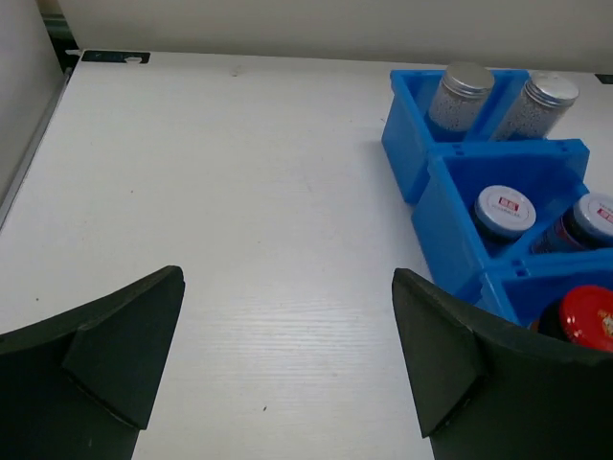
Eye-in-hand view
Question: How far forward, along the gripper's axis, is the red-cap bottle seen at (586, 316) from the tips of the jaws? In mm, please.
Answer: 52

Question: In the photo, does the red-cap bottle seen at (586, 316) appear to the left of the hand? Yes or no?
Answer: No.

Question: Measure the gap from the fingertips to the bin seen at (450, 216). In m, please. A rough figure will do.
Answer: 0.29

